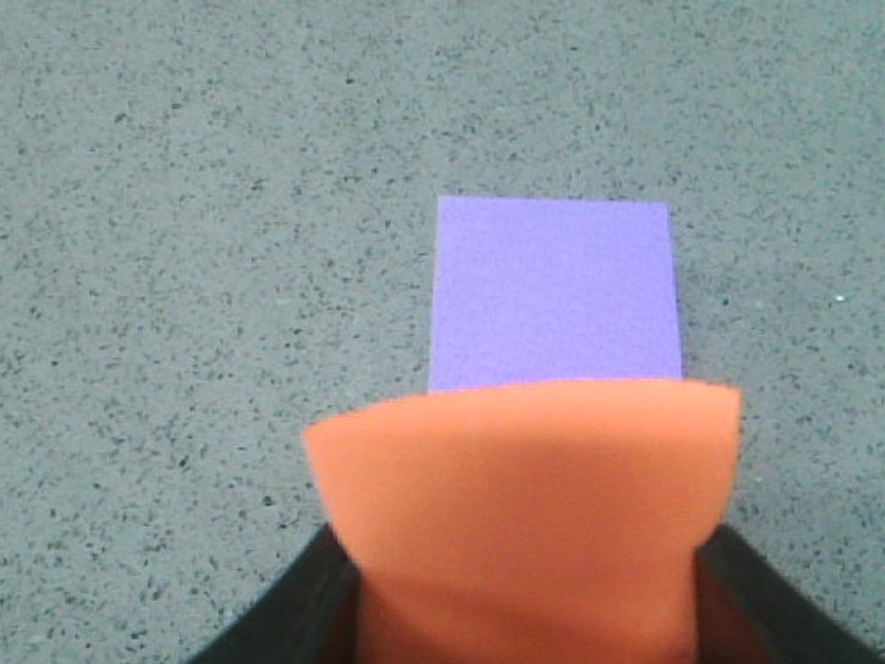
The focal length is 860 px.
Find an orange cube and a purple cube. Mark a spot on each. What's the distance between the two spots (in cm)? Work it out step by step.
Orange cube: pixel (521, 583), depth ≈ 10.4 cm
Purple cube: pixel (558, 291), depth ≈ 21.4 cm
Gap across the image ≈ 4.8 cm
Depth gap = 21.4 - 10.4 = 11.0 cm
Straight-line distance = sqrt(gap across the image^2 + depth gap^2) = sqrt(4.8^2 + 11.0^2) = 12.0 cm
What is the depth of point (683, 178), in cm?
30.8
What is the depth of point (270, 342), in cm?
27.2
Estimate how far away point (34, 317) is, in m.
0.272
